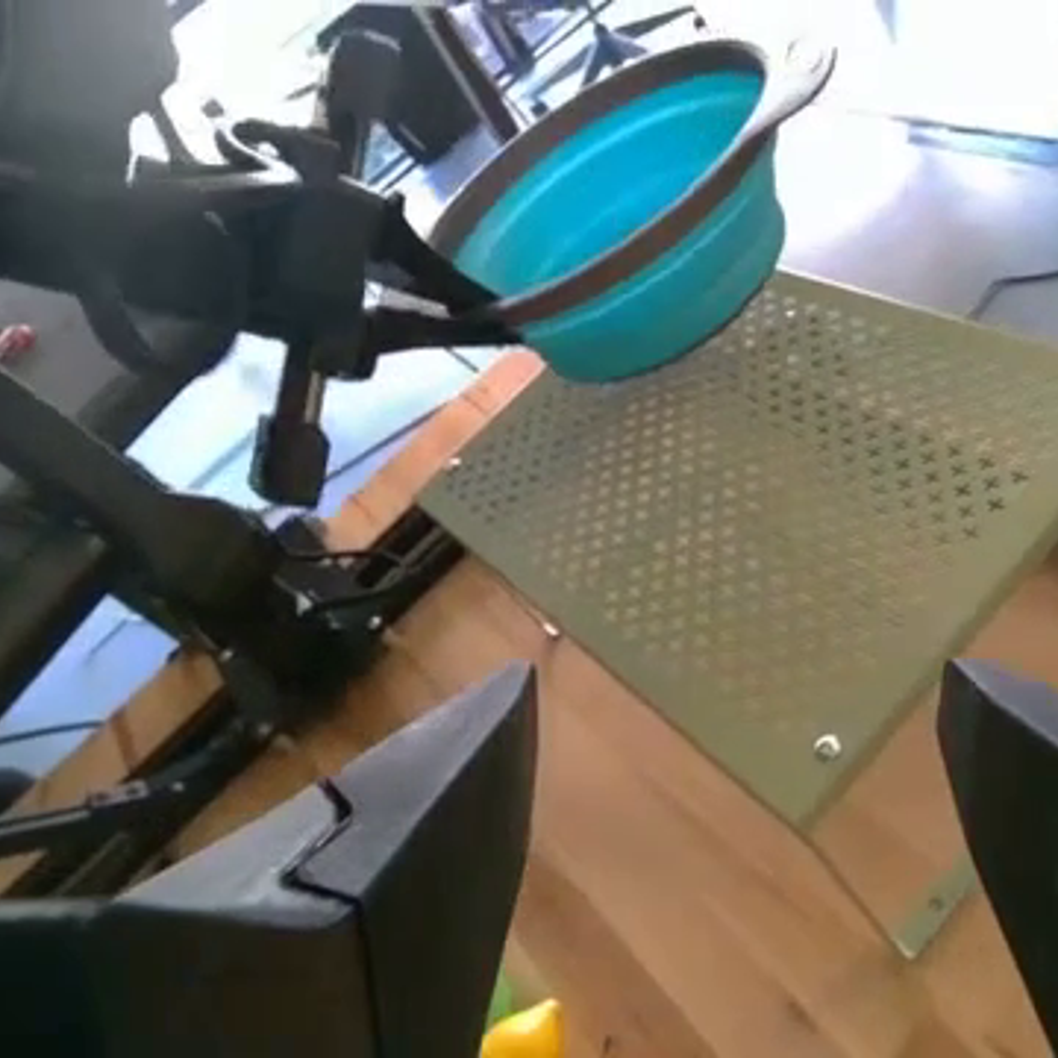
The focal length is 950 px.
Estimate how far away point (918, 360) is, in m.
0.439
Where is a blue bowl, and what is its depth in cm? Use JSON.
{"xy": [551, 236], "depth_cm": 52.0}
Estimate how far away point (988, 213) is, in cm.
211.7
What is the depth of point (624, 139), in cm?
51.2
